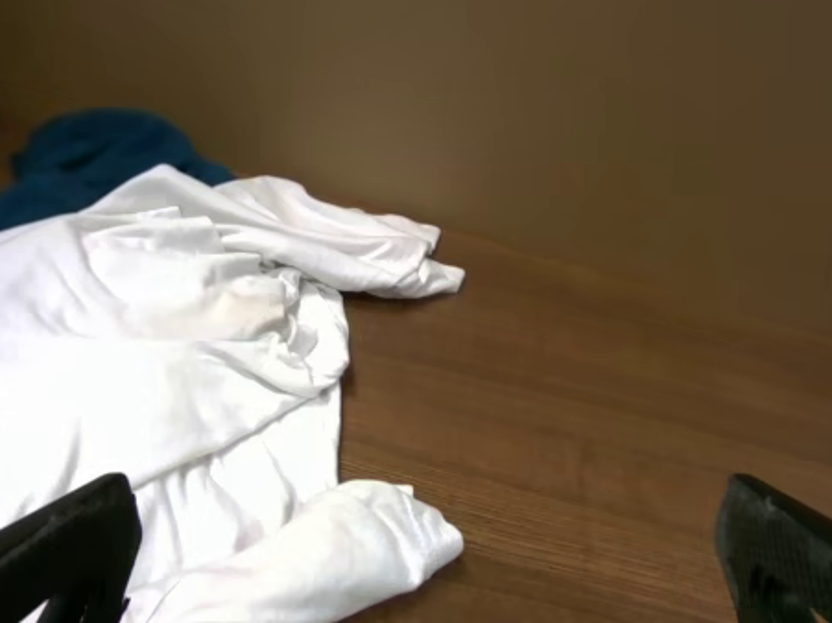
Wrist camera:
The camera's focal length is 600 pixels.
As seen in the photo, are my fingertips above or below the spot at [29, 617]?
above
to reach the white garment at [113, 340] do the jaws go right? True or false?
false
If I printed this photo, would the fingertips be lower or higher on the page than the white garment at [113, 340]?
lower
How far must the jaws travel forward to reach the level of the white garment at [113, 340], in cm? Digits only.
20.8
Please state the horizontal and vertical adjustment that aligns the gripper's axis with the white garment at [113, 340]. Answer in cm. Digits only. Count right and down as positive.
(-17.3, 9.4)
